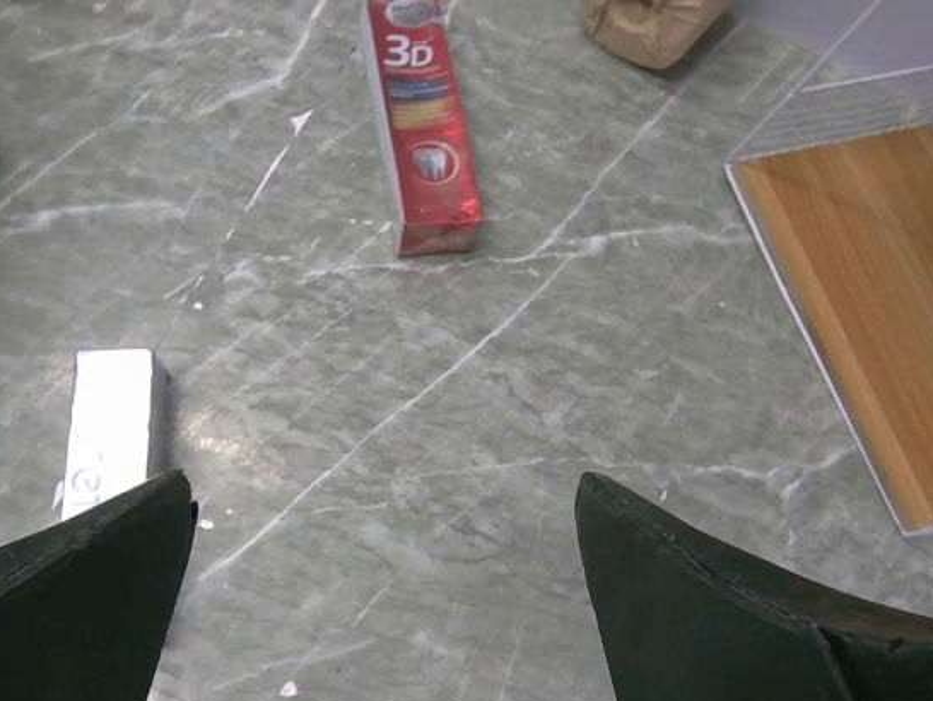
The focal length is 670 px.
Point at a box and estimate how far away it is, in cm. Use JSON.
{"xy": [424, 129], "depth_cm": 45.4}
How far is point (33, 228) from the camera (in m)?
0.441
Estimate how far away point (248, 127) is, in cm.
48.2
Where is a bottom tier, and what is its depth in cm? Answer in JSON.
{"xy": [863, 308], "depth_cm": 48.5}
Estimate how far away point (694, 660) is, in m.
0.088
